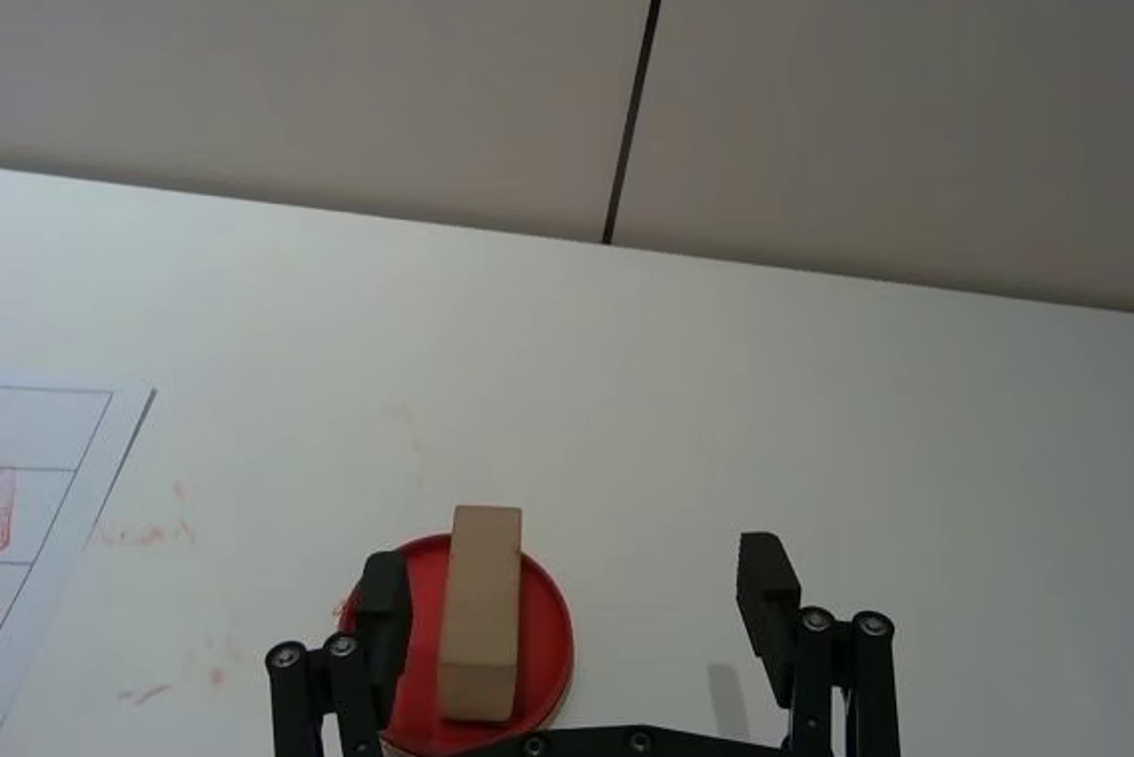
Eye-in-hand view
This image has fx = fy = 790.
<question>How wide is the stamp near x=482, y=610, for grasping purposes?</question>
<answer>1.9 centimeters</answer>
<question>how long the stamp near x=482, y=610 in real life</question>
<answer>5.4 centimeters</answer>
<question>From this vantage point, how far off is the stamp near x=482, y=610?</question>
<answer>19.5 centimeters</answer>
